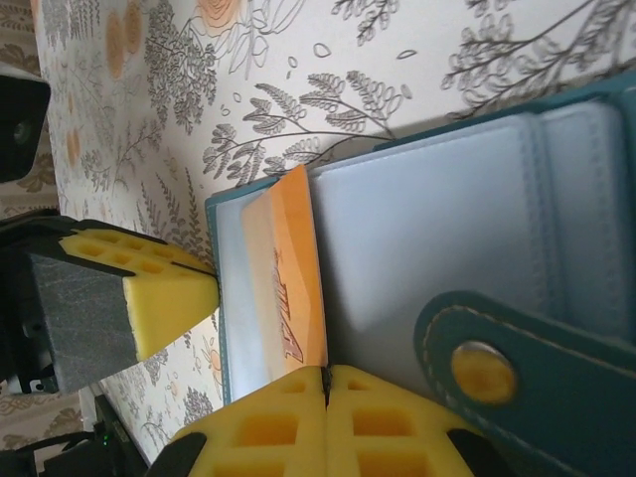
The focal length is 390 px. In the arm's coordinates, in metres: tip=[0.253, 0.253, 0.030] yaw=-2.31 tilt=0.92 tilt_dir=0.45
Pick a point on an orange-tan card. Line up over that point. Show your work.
Orange-tan card: at (279, 233)
Where the gripper would land: (359, 371)
Offset right in the image ~ -0.027 m
Offset up in the image ~ 0.035 m
Image right, in the arm's axes = (cos(yaw), sin(yaw)) = (cos(-2.31), sin(-2.31)) = (-0.674, -0.739)
Image up, in the arm's axes = (-sin(yaw), cos(yaw)) = (0.739, -0.674)
Move = offset right * image right + offset up * image up = -0.027 * (-0.674, -0.739) + 0.035 * (0.739, -0.674) = (0.044, -0.004) m
Goal = tip + move = (0.253, 0.253) + (0.044, -0.004) = (0.297, 0.249) m
Length of the move = sqrt(0.044**2 + (-0.004)**2) = 0.044 m
Lined up before moving (within 0.02 m)? 0.044 >= 0.02, so no
